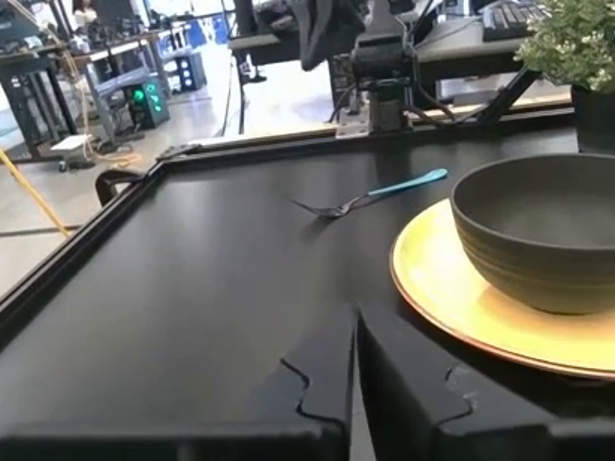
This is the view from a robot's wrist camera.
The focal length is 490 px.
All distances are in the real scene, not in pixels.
The segment joining the spot at pixel (190, 114) and the spot at pixel (148, 268) has a length of 4.871 metres.
The scene depth at the spot at pixel (190, 60) is 5.326 metres.
The spot at pixel (130, 401) and the spot at pixel (303, 374) are 0.306 metres apart.
Between the spot at pixel (130, 401) and the spot at pixel (190, 114), the object deeper in the scene is the spot at pixel (190, 114).
In this photo, of the spot at pixel (493, 219) and the spot at pixel (303, 374), the one closer to the camera is the spot at pixel (303, 374).
From the viewpoint of this photo, the spot at pixel (564, 83) is 0.507 metres away.
Looking through the camera, the spot at pixel (148, 268) is about 0.507 metres away.
